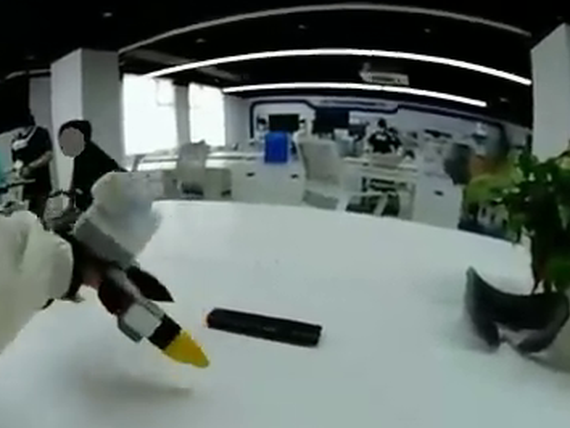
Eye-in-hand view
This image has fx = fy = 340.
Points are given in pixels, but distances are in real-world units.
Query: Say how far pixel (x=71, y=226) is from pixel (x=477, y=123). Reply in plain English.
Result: Approximately 21.1 feet.
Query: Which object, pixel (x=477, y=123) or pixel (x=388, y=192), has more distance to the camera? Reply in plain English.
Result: My answer is pixel (x=477, y=123).
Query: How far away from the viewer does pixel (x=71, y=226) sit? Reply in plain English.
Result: It's 0.9 feet away.
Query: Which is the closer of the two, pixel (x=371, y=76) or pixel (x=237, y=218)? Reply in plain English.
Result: I'd say pixel (x=237, y=218).
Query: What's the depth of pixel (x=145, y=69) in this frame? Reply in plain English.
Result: Its depth is about 15.8 feet.
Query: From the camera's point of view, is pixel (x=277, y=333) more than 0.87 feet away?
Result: Yes.
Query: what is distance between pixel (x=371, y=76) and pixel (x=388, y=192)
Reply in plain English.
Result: It's about 11.2 feet.
